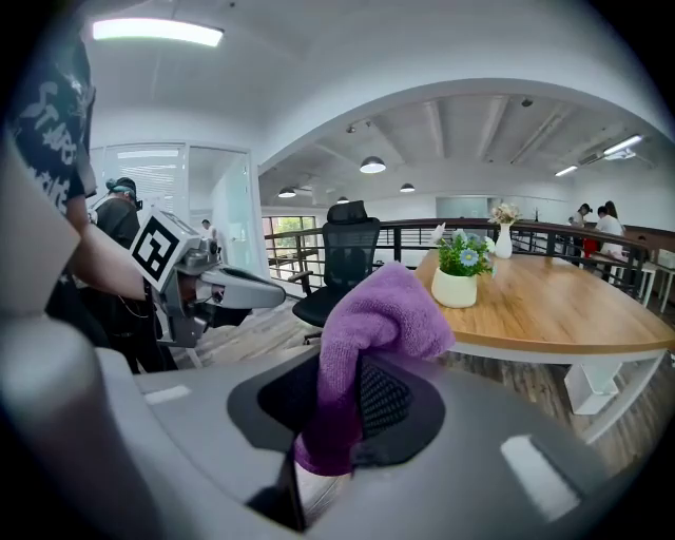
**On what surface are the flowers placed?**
The flowers stand on a wooden tabletop.

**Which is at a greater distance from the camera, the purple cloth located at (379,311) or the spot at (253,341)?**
spot at (253,341)

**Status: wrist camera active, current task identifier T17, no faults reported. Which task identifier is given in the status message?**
T17

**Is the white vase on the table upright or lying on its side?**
Upright.

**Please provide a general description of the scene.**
A gripper in the foreground holds a purple cloth, with a wooden table bearing flowers in a pot and a vase nearby. A black office chair stands in front of a dark railing, and another gripper with a black-and-white square marker is visible on the left. Several people can be seen in the background of the bright interior.

